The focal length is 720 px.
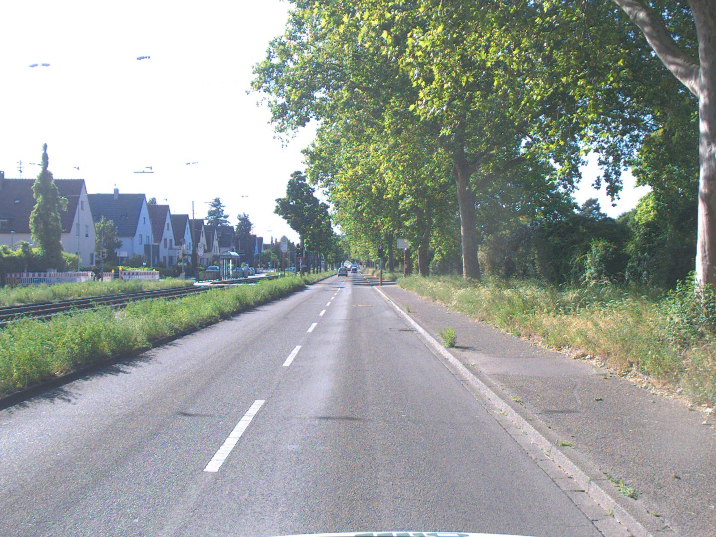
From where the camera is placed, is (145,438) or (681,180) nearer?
(145,438)

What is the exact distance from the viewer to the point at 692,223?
25.1 m

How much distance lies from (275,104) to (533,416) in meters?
20.0

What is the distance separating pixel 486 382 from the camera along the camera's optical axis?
31.6 feet

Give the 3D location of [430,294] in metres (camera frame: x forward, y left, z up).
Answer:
(31.28, -3.14, -1.09)

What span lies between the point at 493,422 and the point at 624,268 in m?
23.6

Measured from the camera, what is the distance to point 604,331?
1130 centimetres

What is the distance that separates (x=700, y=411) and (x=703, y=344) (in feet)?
5.63

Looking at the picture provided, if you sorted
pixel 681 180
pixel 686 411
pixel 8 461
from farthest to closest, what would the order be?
pixel 681 180 > pixel 686 411 > pixel 8 461

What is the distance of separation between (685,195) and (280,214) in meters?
48.3

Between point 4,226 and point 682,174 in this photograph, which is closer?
point 682,174

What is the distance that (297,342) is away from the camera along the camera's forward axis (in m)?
15.6

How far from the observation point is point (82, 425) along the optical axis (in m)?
7.37

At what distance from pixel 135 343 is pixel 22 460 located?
22.8 ft

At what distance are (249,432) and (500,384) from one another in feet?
12.4

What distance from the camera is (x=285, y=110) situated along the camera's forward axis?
25.7 metres

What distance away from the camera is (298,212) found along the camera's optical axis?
7419cm

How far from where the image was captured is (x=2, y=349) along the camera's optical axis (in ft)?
31.6

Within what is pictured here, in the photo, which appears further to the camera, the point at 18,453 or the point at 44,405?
the point at 44,405

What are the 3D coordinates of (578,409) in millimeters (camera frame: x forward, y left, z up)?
(7591, -2332, -1421)

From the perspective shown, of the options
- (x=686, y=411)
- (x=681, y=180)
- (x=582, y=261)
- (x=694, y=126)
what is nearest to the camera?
(x=686, y=411)

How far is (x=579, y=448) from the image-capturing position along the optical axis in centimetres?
607

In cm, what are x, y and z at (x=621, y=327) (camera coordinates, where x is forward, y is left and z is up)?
(1023, -376, -80)
